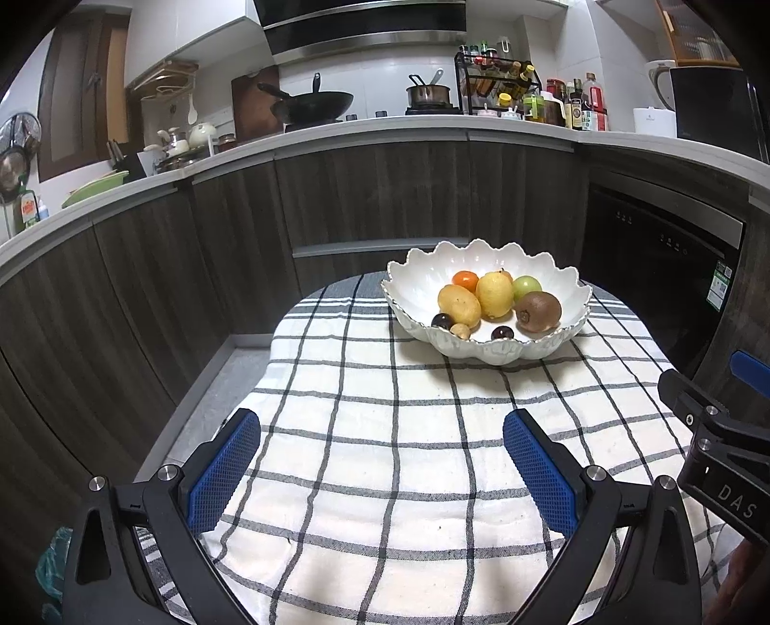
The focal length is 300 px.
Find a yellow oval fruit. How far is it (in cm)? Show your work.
Location: (458, 304)
Edges: (437, 299), (481, 312)
Size in pixels = √((481 - 437)² + (312 - 299)²) = 46 px
True size ≈ 6.1 cm
Depth = focal length · true size / size in pixels = 300 · 6.1 / 46 = 39.8 cm
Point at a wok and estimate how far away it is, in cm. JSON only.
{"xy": [313, 104], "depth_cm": 79.6}
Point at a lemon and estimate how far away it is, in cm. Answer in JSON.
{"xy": [494, 294], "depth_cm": 36.2}
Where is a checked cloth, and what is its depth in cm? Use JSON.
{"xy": [385, 433], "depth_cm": 25.8}
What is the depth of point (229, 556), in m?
0.150
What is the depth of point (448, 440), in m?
0.244
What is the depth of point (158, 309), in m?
0.745
